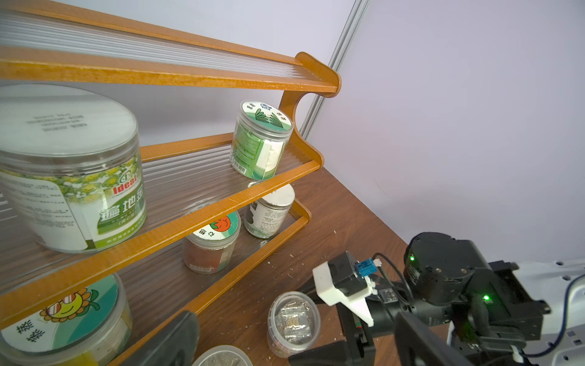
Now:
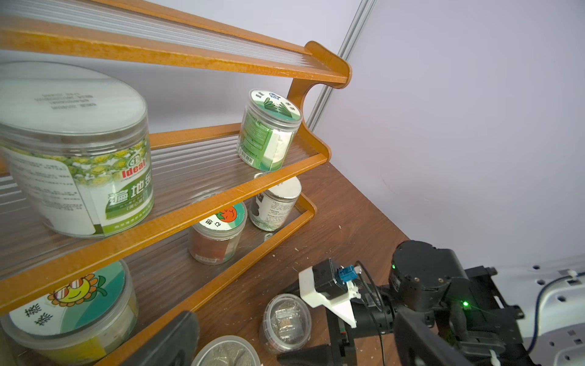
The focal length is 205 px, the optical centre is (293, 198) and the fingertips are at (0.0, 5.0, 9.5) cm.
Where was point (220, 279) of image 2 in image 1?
[215, 288]
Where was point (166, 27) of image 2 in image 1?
[156, 46]
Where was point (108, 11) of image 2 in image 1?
[98, 33]
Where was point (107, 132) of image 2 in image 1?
[98, 152]
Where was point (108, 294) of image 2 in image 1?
[101, 308]
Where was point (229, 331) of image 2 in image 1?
[224, 340]
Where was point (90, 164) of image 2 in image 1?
[81, 183]
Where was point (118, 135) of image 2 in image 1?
[109, 154]
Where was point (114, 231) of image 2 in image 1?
[106, 245]
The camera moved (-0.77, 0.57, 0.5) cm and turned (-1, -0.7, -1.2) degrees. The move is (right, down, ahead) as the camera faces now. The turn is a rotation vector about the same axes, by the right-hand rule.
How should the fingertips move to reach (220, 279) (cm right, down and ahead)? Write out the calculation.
Same point in image 1: (215, 288)
Lens distortion: small
Corrected for the turn = (215, 288) rotated by (1, 0.7, 1.2) degrees = (217, 282)
Parallax in x = 217 − 220 = -3 px, too small to triangulate
Depth by eye ≈ 32.8 cm
Right of the camera ≈ -11.6 cm
Down from the camera ≈ 12.1 cm
Offset = (right, down, depth) − fingertips = (-11.6, 12.1, 32.8) − (0.0, 5.0, 9.5) = (-11.6, 7.1, 23.3) cm
Between the fingers? no
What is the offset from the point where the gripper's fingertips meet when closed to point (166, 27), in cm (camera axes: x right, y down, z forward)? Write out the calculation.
Same point in image 1: (156, 46)
Lens distortion: small, but non-square pixels can throw off triangulation
Depth by eye ≈ 18.5 cm
Right of the camera ≈ -11.4 cm
Down from the camera ≈ -14.4 cm
Offset = (right, down, depth) − fingertips = (-11.4, -14.4, 18.5) − (0.0, 5.0, 9.5) = (-11.4, -19.4, 9.0) cm
Between the fingers? no
